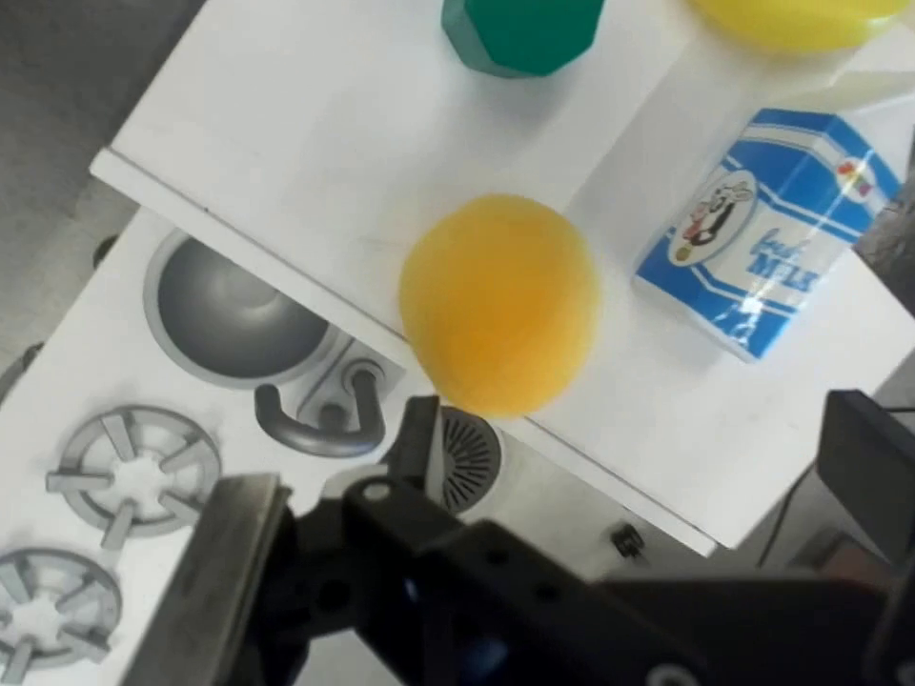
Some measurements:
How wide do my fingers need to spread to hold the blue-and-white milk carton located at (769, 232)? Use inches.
2.1 inches
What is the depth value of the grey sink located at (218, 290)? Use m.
0.630 meters
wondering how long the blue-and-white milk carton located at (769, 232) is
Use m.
0.109 meters
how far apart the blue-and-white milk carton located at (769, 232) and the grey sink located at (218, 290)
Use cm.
53.4 centimeters
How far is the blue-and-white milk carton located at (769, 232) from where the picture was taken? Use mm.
221 millimeters
